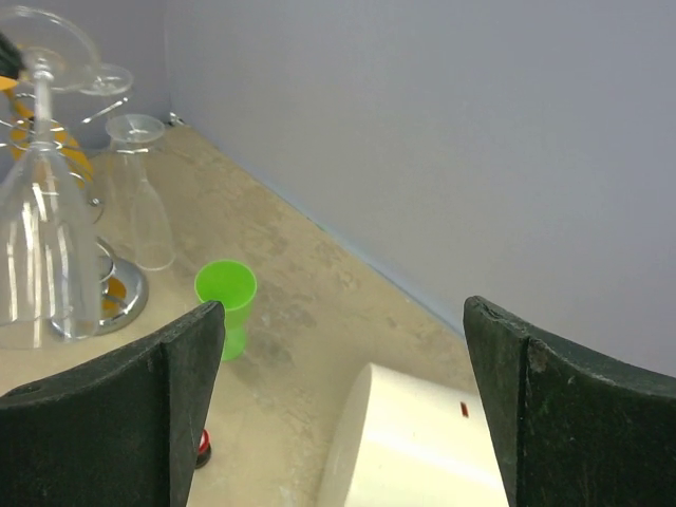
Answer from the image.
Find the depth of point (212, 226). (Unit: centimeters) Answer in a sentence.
Measured from the camera, point (212, 226) is 83.9 centimeters away.

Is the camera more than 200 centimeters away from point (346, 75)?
Nope

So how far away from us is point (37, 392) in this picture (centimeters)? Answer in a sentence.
The range from the camera to point (37, 392) is 7.4 centimeters.

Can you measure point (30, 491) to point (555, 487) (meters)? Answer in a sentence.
The distance separating point (30, 491) and point (555, 487) is roughly 0.097 meters.

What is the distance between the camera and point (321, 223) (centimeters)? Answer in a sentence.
Point (321, 223) is at a depth of 91.2 centimeters.

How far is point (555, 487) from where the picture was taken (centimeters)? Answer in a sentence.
The z-distance from the camera to point (555, 487) is 8.7 centimeters.

